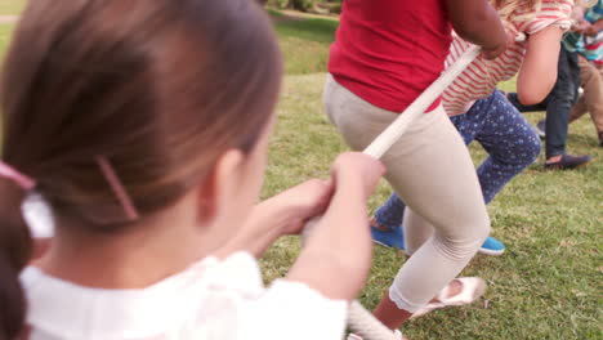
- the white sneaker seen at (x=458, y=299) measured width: 6 cm
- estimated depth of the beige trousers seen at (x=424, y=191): 162 cm
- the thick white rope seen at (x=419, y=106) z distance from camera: 151 cm
